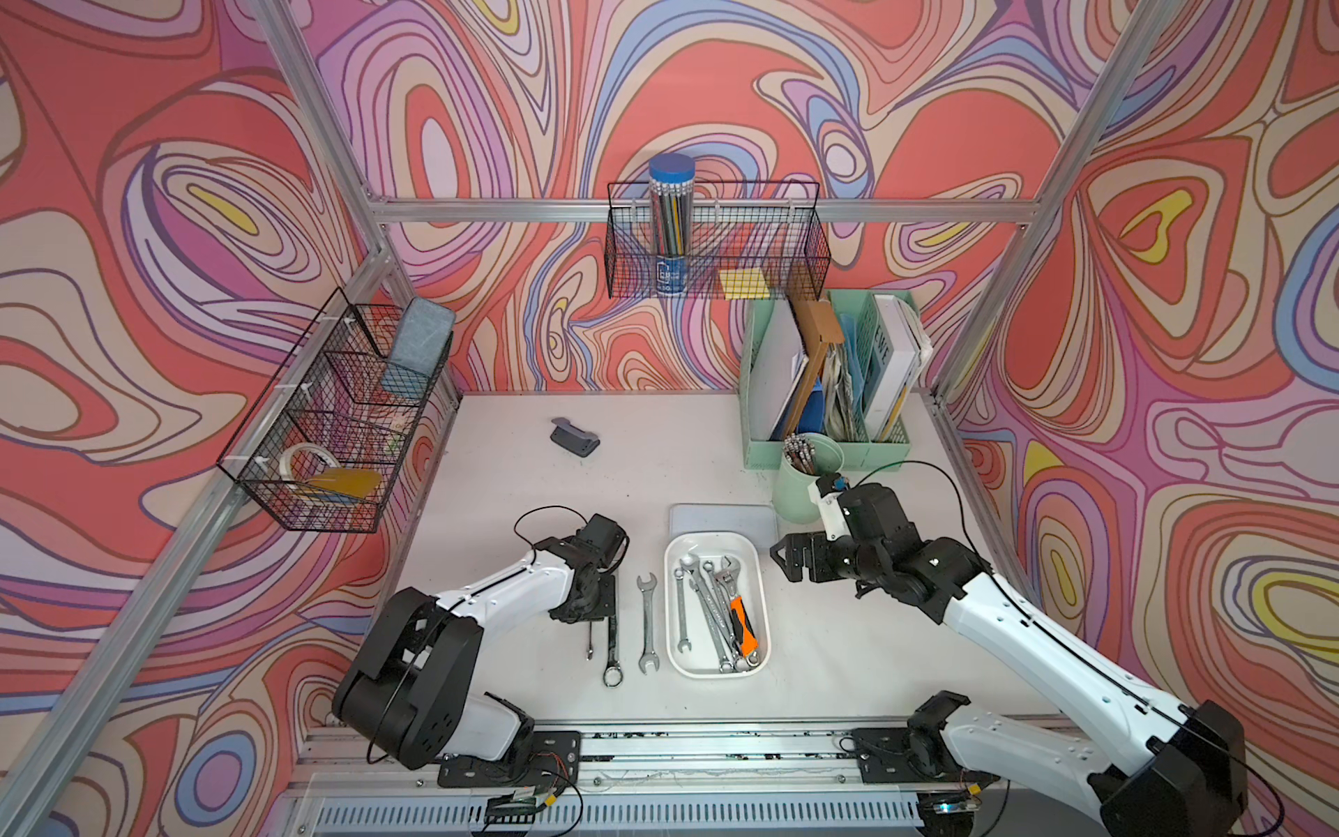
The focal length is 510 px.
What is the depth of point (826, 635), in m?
0.872
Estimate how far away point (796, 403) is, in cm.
95.0
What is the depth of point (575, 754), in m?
0.749
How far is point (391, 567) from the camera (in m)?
0.999
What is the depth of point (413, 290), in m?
1.030
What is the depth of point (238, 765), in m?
0.655
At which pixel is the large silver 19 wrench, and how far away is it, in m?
(691, 564), 0.935 m
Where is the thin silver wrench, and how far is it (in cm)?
(678, 572), 93.0 cm
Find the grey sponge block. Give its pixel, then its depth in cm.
(425, 328), 82.3 cm
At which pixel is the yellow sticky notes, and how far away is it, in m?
(750, 282), 0.927 m
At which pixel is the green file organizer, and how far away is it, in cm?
(849, 367), 95.3 cm
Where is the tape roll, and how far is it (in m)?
(284, 464), 0.669 m
